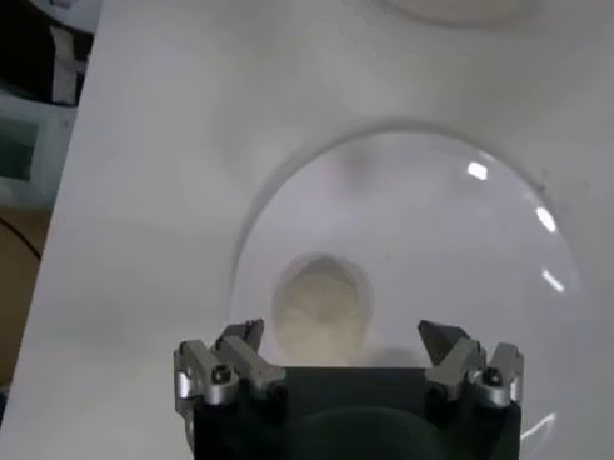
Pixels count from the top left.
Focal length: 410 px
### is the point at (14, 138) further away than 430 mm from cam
Yes

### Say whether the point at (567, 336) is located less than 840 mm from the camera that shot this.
Yes

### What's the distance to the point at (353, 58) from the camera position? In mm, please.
Roughly 398 mm

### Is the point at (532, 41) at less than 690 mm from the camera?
Yes

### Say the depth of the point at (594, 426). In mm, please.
Roughly 377 mm

